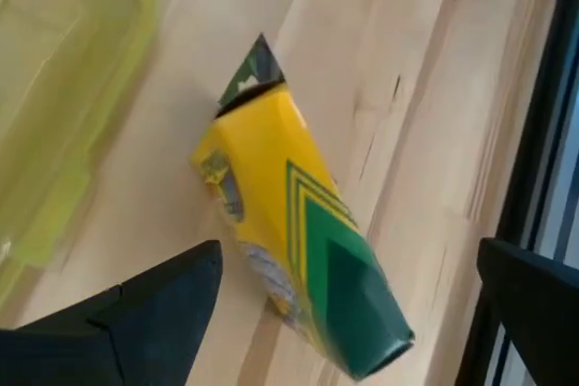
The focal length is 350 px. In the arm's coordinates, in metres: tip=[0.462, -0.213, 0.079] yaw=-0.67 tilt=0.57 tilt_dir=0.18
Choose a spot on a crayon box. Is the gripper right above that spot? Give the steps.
Crayon box: pixel (294, 241)
Where the gripper would land: (347, 251)
Error right in the picture ≈ -0.017 m
Error up in the picture ≈ 0.003 m
Picture right, in the arm's axes = (cos(yaw), sin(yaw)) = (cos(-0.67), sin(-0.67)) = (0.784, -0.621)
Picture up, in the arm's axes = (-sin(yaw), cos(yaw)) = (0.621, 0.784)
Move = error right * picture right + error up * picture up = -0.017 * (0.784, -0.621) + 0.003 * (0.621, 0.784) = (-0.011, 0.013) m
Goal = tip + move = (0.462, -0.213) + (-0.011, 0.013) = (0.451, -0.200) m
Distance to move = sqrt((-0.011)^2 + 0.013^2) = 0.017 m
Lined up (within 0.02 m)? 0.017 < 0.02, so yes
